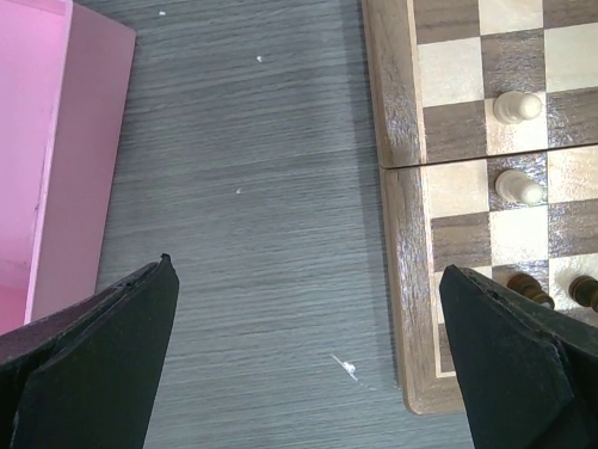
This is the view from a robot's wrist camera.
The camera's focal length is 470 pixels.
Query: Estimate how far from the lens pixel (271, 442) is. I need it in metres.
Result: 0.302 metres, roughly.
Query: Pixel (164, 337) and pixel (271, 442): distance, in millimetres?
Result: Straight line: 197 millimetres.
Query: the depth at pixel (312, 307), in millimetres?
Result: I'd say 280 millimetres.
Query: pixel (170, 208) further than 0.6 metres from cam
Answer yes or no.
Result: No
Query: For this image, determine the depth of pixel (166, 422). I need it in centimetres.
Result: I'd say 30.2 centimetres.
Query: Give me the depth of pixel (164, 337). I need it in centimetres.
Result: I'd say 13.8 centimetres.
